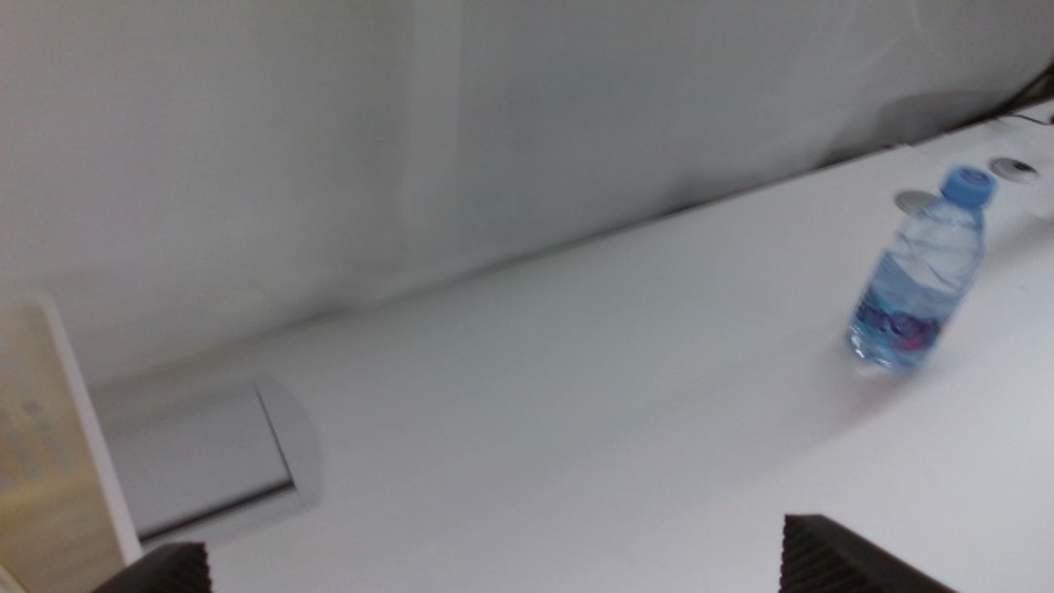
[request] How long is the bottle at (924, 274), as best you can tell? Use mm. Answer in a sentence.
[reply] The physical length of the bottle at (924, 274) comes to roughly 146 millimeters.
[request] What's the depth of the bottle at (924, 274) in this frame? Use mm. Answer in a sentence.
[reply] In this image, the depth of the bottle at (924, 274) is roughly 521 millimeters.
